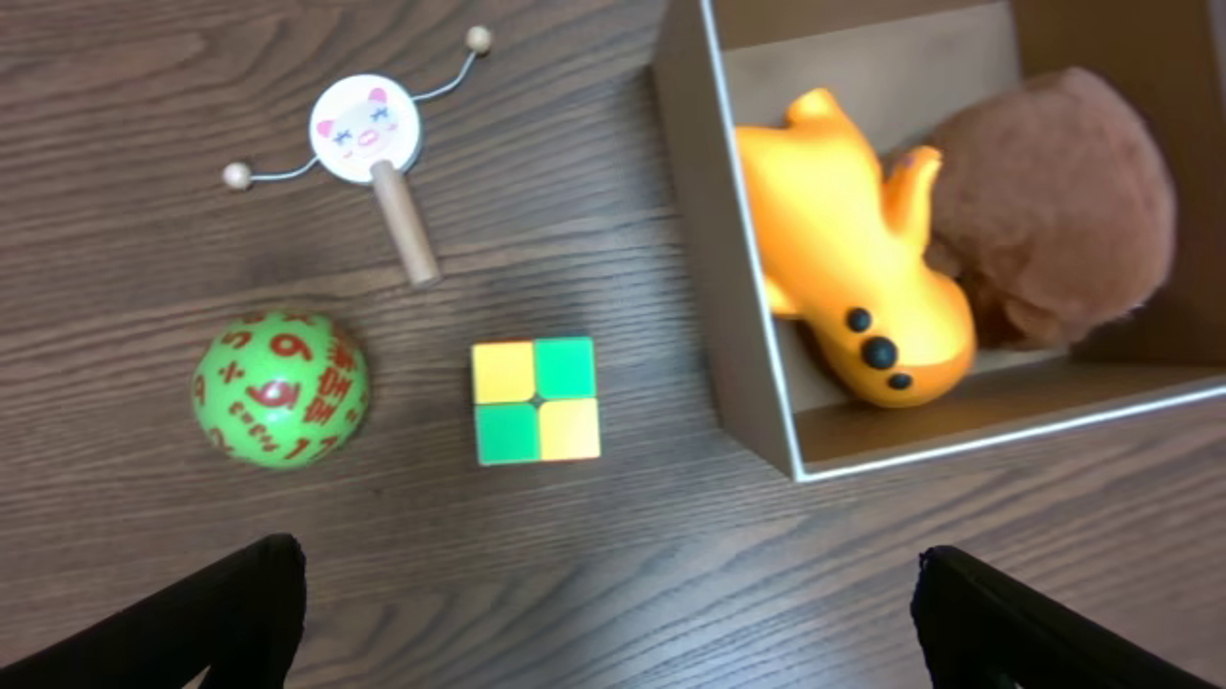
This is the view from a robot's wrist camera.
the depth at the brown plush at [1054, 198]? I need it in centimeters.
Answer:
approx. 23.0 centimeters
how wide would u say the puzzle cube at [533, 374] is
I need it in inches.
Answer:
approx. 1.9 inches
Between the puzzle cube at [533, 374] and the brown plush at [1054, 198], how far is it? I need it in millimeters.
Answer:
approx. 209 millimeters
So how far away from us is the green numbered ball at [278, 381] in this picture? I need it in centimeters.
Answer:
approx. 23.2 centimeters
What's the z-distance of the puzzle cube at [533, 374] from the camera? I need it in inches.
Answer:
approx. 9.9 inches
